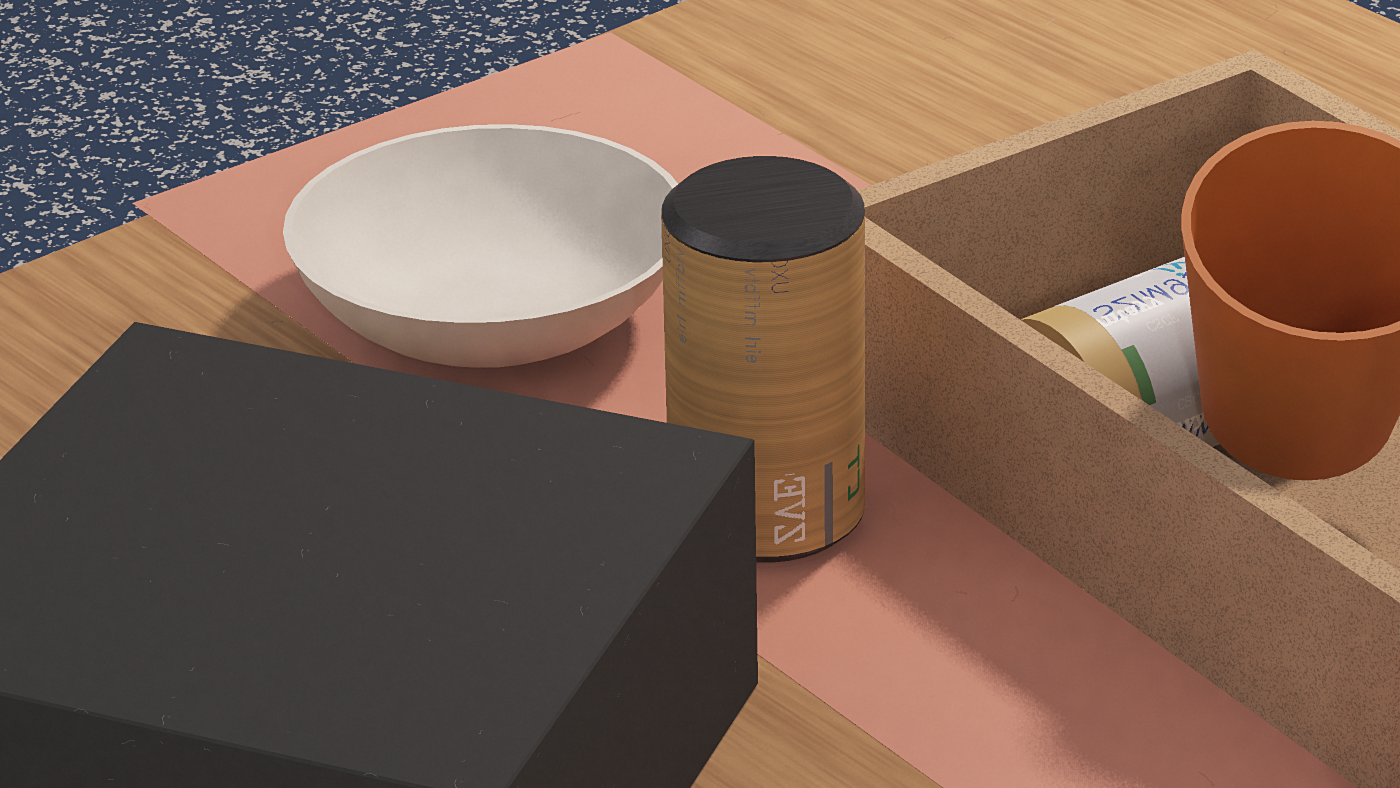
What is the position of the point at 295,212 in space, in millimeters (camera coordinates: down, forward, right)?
(-65, 1591, -146)

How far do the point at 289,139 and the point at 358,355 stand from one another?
193.6cm

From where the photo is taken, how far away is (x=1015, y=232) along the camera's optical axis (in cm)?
156.4

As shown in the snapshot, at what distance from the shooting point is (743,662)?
54.57 inches

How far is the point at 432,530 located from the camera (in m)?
1.315

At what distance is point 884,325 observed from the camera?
59.06 inches

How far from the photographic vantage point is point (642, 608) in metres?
1.285

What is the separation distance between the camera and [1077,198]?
5.168 feet

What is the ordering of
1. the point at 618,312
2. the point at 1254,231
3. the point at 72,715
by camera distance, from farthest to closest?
the point at 618,312
the point at 1254,231
the point at 72,715

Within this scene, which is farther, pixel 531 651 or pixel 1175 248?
pixel 1175 248

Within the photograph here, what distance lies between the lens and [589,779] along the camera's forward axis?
1.268m

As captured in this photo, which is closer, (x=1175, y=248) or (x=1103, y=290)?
(x=1103, y=290)

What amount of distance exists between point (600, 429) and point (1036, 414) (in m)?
0.160

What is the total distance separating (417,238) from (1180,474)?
369mm

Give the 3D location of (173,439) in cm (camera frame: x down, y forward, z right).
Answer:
(1.4, 136.2, -16.3)

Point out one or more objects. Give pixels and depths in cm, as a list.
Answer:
- bowl [482,241]: 163.8 cm

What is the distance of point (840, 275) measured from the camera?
141.5 cm

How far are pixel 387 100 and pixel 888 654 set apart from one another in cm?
218.2
